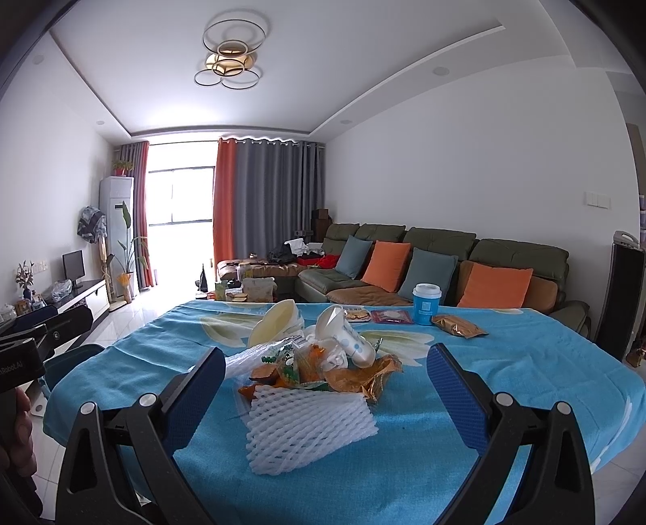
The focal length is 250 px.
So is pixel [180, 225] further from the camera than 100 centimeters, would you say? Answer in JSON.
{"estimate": true}
